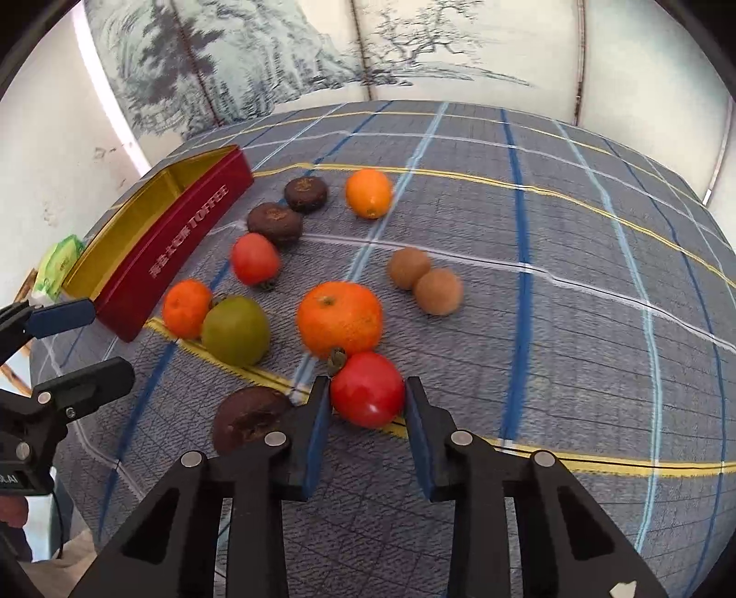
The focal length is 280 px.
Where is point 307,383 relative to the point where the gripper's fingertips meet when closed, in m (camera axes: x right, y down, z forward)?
(-0.031, -0.001, 0.009)

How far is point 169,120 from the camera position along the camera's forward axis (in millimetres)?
637

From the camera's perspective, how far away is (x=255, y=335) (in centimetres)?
13.4

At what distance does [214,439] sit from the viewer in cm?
9.8

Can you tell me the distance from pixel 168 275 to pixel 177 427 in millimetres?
141

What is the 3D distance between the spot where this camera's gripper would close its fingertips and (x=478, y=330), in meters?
0.065

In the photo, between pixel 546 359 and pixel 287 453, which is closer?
pixel 287 453

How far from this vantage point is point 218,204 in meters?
0.247

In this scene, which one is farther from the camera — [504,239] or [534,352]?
[504,239]

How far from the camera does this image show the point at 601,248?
0.160m

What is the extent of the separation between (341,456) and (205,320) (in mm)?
97

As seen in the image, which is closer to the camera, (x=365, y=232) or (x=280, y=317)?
(x=280, y=317)

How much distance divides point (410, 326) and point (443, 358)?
25mm

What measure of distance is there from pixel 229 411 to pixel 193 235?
0.198 meters

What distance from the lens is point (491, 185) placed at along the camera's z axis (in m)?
0.217

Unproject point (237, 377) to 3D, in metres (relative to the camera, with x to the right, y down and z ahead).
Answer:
(-0.073, 0.037, 0.146)

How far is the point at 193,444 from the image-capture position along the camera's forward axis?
0.407ft

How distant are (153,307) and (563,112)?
2.551ft

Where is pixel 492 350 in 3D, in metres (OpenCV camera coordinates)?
(0.064, 0.019, 0.133)

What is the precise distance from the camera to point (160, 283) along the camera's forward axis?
0.648 feet

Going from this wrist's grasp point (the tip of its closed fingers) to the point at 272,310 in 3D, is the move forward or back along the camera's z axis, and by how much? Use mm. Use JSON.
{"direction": "forward", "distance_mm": 40}

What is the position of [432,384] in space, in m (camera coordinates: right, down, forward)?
(0.031, 0.034, 0.128)

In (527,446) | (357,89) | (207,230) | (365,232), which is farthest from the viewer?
(357,89)

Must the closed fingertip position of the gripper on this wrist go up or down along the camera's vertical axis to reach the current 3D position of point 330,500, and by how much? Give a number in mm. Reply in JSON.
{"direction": "down", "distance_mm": 46}

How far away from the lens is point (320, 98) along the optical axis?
57.0 cm

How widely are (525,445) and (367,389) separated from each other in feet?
0.256

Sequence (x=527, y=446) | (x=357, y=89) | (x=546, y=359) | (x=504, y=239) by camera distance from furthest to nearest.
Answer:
(x=357, y=89), (x=504, y=239), (x=546, y=359), (x=527, y=446)
